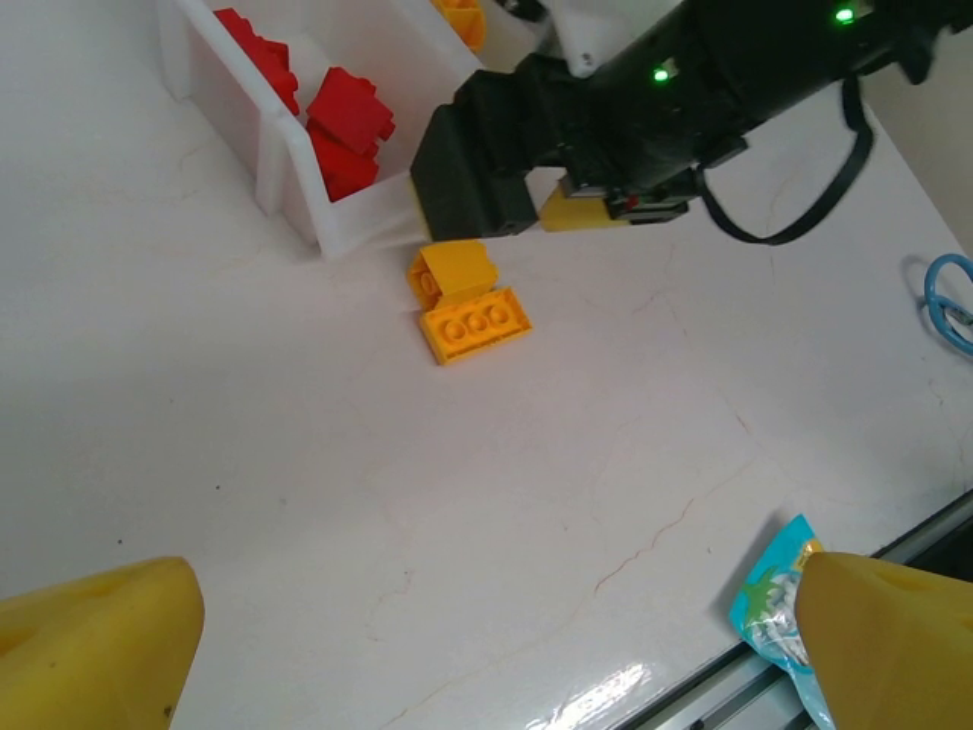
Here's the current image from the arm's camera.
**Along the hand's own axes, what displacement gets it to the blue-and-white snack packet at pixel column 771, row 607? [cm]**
right by 16.9 cm, down by 21.6 cm and forward by 19.1 cm

